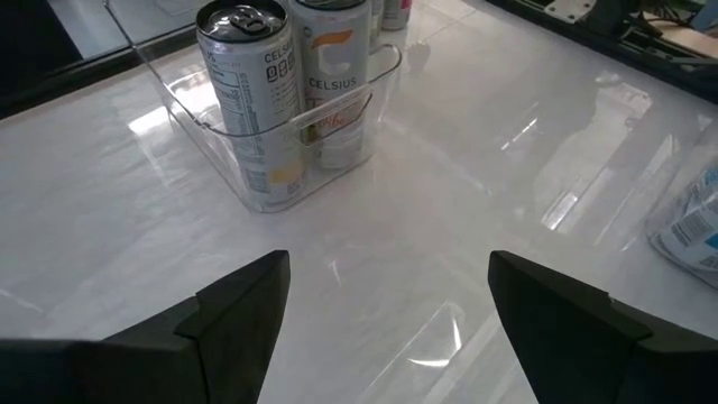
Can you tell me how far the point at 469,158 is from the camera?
1.242 ft

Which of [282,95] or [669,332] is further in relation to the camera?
[282,95]

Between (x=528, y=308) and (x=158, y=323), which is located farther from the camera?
(x=528, y=308)

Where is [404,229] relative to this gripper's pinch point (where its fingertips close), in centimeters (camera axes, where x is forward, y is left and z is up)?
(21.4, -2.8, -0.3)

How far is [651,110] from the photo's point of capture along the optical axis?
0.442 meters

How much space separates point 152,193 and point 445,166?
0.283m

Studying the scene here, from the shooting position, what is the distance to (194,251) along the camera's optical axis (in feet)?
0.983

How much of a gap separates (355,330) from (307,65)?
196mm

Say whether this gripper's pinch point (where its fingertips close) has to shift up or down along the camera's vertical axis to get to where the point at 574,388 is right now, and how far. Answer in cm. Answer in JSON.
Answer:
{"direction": "down", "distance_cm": 1.8}

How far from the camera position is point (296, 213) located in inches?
12.91

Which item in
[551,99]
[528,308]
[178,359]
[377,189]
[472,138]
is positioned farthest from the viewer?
[551,99]

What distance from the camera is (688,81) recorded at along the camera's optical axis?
17.99 inches

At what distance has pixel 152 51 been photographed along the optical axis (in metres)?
0.450

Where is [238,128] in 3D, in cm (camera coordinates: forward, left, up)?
(25.1, 8.5, 5.3)

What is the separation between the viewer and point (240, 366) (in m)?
0.074

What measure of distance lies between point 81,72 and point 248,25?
1.081 feet

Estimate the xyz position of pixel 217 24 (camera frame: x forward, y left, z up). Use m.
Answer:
(0.212, 0.085, 0.107)

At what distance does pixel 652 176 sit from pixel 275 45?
39.5cm

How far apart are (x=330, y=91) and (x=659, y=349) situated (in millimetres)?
253

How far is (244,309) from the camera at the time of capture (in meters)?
0.074

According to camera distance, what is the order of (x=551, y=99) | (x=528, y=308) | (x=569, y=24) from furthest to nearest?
(x=569, y=24), (x=551, y=99), (x=528, y=308)

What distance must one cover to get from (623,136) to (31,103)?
0.661 meters

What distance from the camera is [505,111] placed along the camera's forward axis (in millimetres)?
426

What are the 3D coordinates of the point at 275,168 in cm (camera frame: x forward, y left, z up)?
(28.6, 6.8, 2.8)

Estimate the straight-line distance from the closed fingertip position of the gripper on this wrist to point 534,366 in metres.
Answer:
0.044

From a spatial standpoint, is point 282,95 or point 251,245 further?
point 251,245

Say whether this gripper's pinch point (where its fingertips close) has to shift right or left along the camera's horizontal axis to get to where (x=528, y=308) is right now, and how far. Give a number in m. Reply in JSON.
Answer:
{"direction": "right", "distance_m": 0.030}
